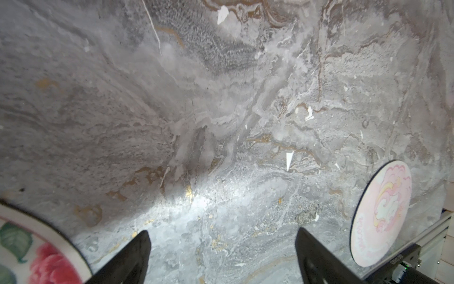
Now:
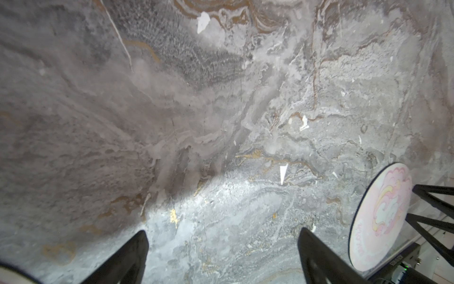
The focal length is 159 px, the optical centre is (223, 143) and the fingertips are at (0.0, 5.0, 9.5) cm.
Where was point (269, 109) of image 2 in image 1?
[278, 98]
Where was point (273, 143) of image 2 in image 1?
[280, 130]
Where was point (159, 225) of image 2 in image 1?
[176, 198]
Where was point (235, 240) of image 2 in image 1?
[243, 221]
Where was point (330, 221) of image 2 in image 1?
[332, 212]
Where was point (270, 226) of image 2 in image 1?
[275, 210]
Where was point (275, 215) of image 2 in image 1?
[280, 200]
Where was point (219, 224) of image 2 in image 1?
[229, 203]
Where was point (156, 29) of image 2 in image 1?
[183, 18]
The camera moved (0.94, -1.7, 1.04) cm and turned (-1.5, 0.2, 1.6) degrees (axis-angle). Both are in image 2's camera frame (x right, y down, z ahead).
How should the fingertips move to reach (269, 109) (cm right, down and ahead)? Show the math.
In image 1: (278, 98)
Lens distortion: small
Corrected for the turn = (278, 98) rotated by (1.5, -0.2, -1.6) degrees = (276, 92)
Parallax in y = 92 − 109 = -17 px
Pixels from centre = 92 − 143 = -51 px
Depth = (focal length × move down − pixels from centre × move ahead) / parallax = (159 × (-1.7) − (-51) × 1.04) / (-17) = (-270.3 − (-53.04)) / (-17) = -217.26 / (-17) = 12.8 cm
Right of the camera = (x − centre x) × depth / focal length = (269 − 223) × 12.8 / 159 = 3.7 cm
Down from the camera = (y − centre y) × depth / focal length = (109 − 143) × 12.8 / 159 = -2.7 cm
Offset = (right, down, depth) − fingertips = (3.7, -2.7, 12.8) − (0.0, 5.0, 9.5) = (3.7, -7.7, 3.3) cm
Between the fingers? no
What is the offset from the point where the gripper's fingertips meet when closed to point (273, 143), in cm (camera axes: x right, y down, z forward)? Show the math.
In image 1: (280, 130)
Lens distortion: small
Corrected for the turn = (280, 130) rotated by (1.5, -0.2, -1.6) degrees = (279, 124)
Parallax in y = 124 − 143 = -19 px
Pixels from centre = 124 − 143 = -19 px
Depth = (focal length × move down − pixels from centre × move ahead) / parallax = (159 × (-1.7) − (-19) × 1.04) / (-19) = (-270.3 − (-19.76)) / (-19) = -250.54 / (-19) = 13.2 cm
Right of the camera = (x − centre x) × depth / focal length = (273 − 223) × 13.2 / 159 = 4.2 cm
Down from the camera = (y − centre y) × depth / focal length = (143 − 143) × 13.2 / 159 = 0.0 cm
Offset = (right, down, depth) − fingertips = (4.2, 0.0, 13.2) − (0.0, 5.0, 9.5) = (4.2, -5.0, 3.7) cm
Between the fingers? no
